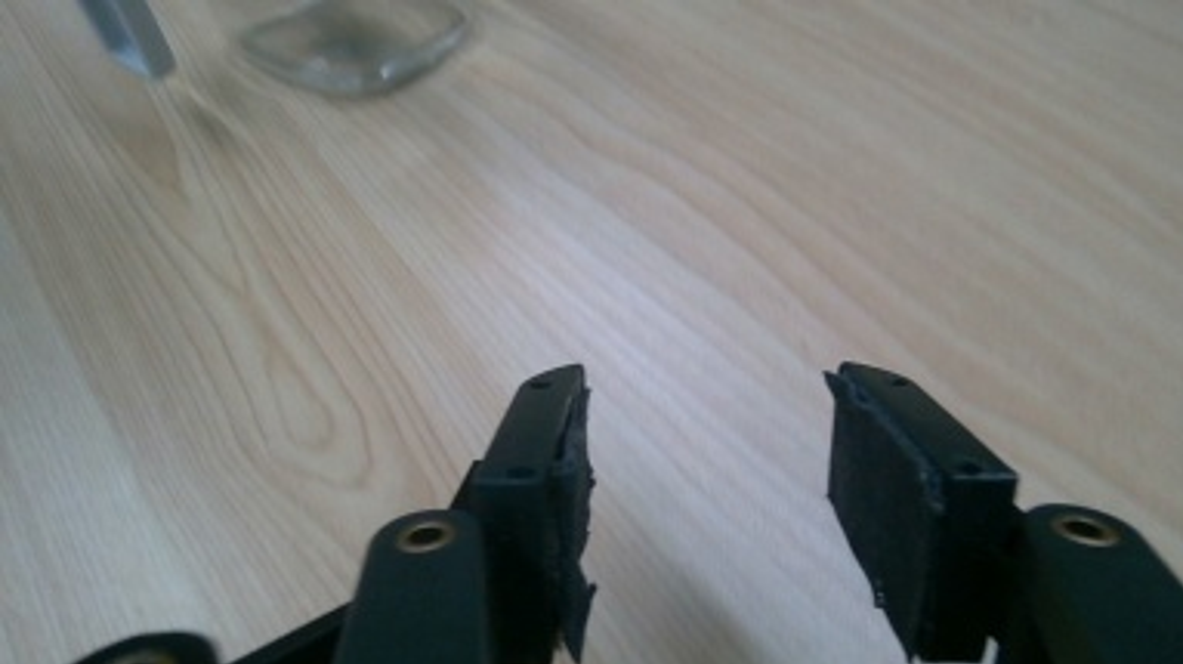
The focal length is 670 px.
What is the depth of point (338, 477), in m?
0.15
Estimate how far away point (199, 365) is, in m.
0.16
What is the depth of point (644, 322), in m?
0.18
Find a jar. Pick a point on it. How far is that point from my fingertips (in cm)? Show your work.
Where the fingertips would meet: at (706, 409), depth ~ 11.2 cm
Jar: at (356, 38), depth ~ 24.1 cm
Ahead = object depth - fingertip depth = 24.1 - 11.2 = 12.9 cm
Right of the fingertips ~ -11.6 cm
Down from the fingertips ~ -12.6 cm
Straight-line distance = sqrt(ahead**2 + right**2 + down**2) = sqrt(12.9**2 + (-11.6)**2 + (-12.6)**2) = 21.4 cm
